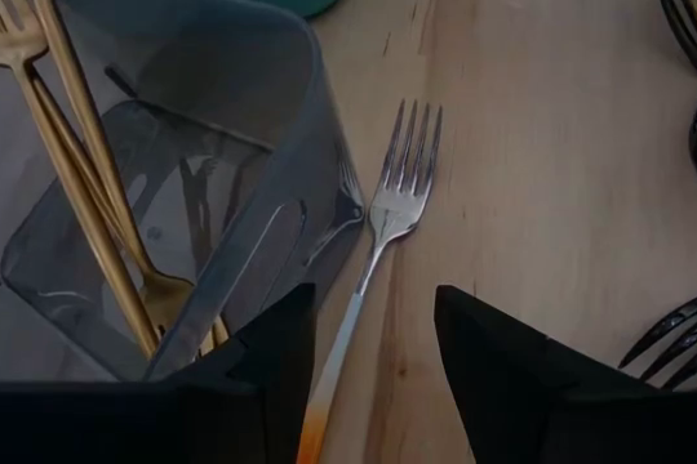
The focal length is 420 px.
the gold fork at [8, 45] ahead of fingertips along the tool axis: 8.1cm
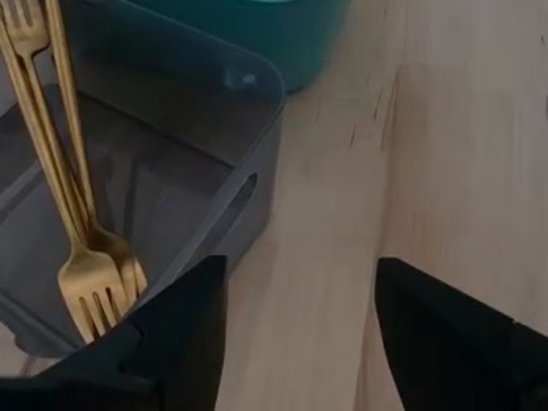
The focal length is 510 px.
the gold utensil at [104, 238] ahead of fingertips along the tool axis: 9.8cm
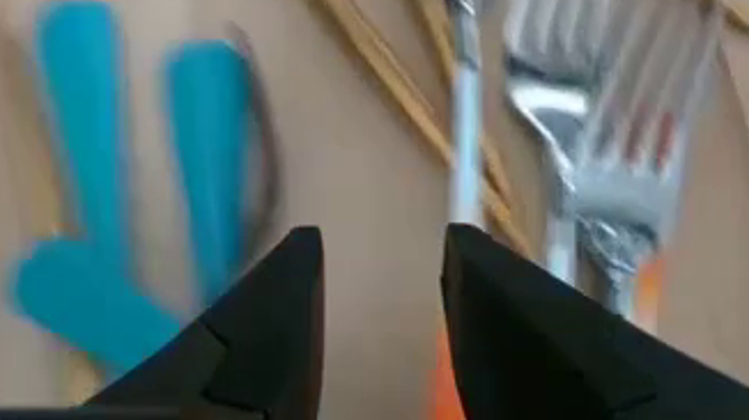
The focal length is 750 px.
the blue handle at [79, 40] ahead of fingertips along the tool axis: 8.3cm
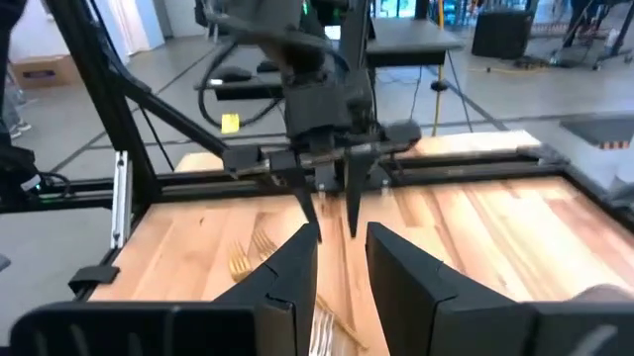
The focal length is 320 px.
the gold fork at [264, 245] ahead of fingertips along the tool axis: 30.6cm
